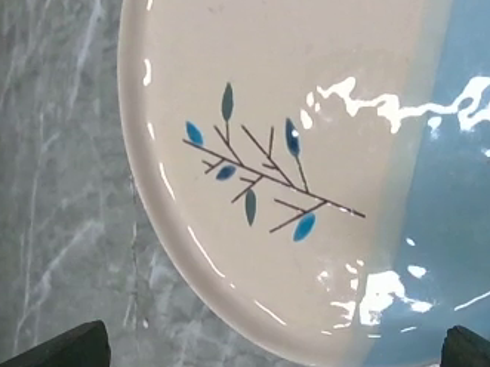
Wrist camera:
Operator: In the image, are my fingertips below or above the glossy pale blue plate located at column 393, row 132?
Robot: Below
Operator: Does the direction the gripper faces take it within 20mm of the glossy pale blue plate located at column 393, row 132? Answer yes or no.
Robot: No
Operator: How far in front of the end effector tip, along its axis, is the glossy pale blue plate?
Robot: 59mm
